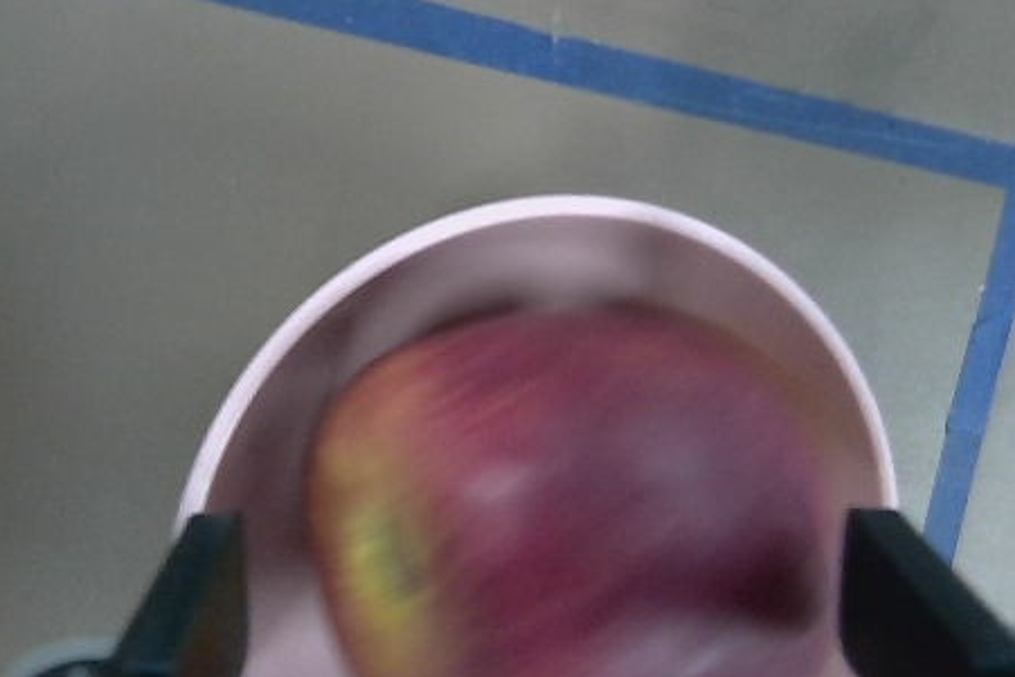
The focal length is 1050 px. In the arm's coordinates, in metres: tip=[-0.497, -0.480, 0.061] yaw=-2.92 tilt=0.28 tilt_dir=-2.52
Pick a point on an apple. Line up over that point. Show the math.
Apple: pixel (568, 509)
Spot straight below the gripper: (539, 553)
Offset right in the image ≈ 0.001 m
Offset up in the image ≈ 0.009 m
Image right, in the arm's axes = (cos(yaw), sin(yaw)) = (cos(-2.92), sin(-2.92)) = (-0.976, -0.220)
Image up, in the arm's axes = (-sin(yaw), cos(yaw)) = (0.220, -0.976)
Move = offset right × image right + offset up × image up = 0.001 × (-0.976, -0.220) + 0.009 × (0.220, -0.976) = (0.001, -0.009) m
New position = tip + move = (-0.497, -0.480) + (0.001, -0.009) = (-0.496, -0.489) m
Length of the move = √(0.001² + (-0.009)²) = 0.009 m
Already lined up (within 0.02 m)? 0.009 < 0.02, so yes
